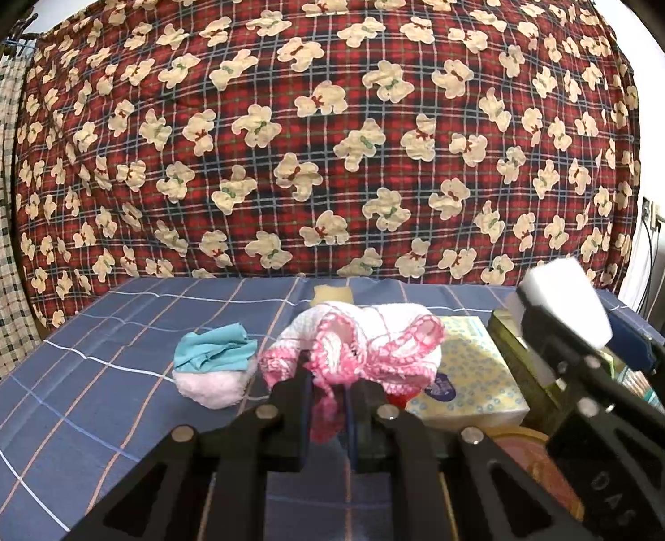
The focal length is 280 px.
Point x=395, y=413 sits 0.073 metres from the camera.
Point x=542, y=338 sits 0.091 metres from the camera.
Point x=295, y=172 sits 0.386 metres from the camera.
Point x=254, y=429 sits 0.065 metres from the camera.
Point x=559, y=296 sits 0.099 metres from the camera.
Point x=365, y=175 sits 0.394 metres from the camera.
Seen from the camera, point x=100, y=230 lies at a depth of 0.445 metres.
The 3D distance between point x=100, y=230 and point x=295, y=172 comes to 0.466 metres.
